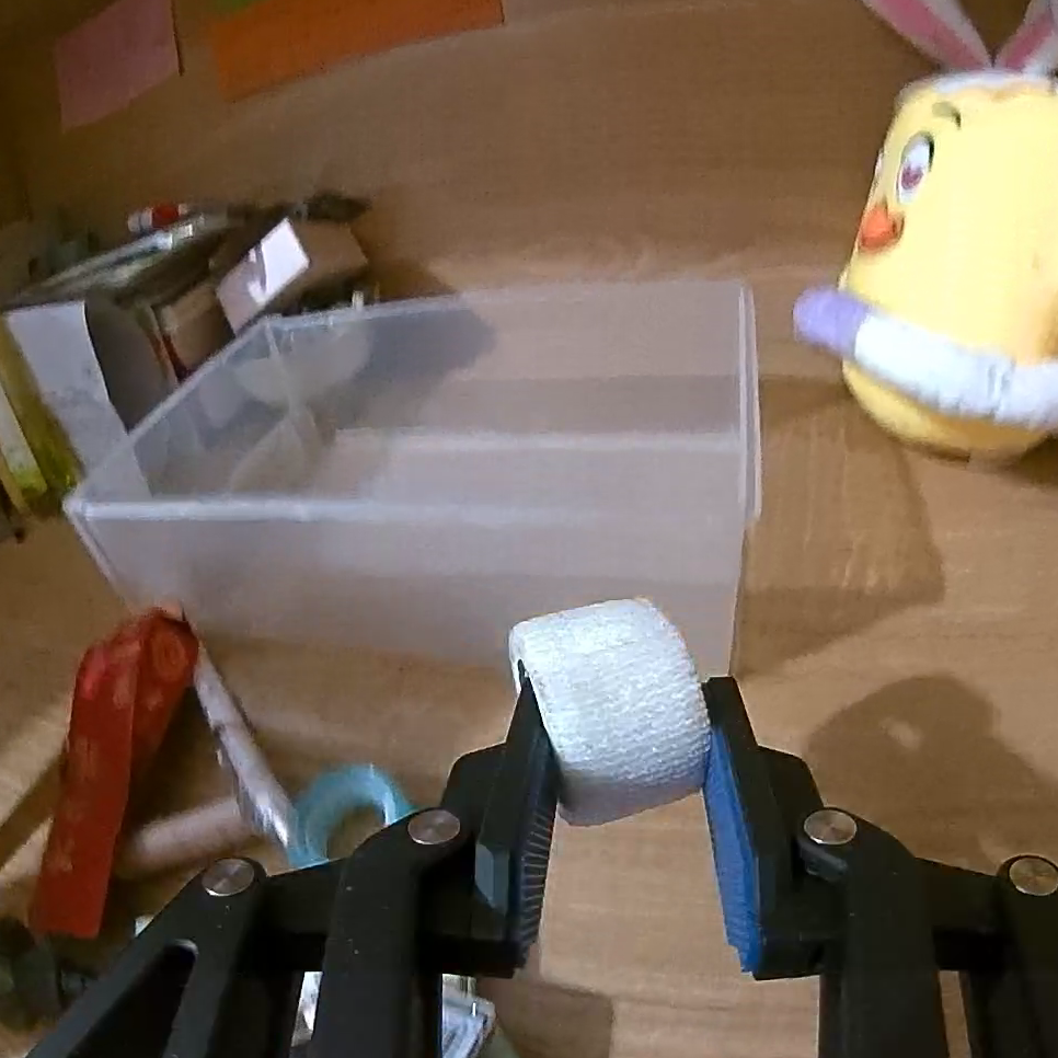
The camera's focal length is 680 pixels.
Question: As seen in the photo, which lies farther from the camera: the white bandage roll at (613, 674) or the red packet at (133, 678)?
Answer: The red packet is the more distant one.

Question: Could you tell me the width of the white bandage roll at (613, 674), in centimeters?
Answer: roughly 2.5 centimeters

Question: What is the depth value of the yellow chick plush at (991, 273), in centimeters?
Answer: 21.0 centimeters or so.

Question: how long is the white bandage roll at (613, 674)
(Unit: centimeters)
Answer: around 3.6 centimeters

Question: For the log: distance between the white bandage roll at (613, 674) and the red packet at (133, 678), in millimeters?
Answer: approx 192 millimeters

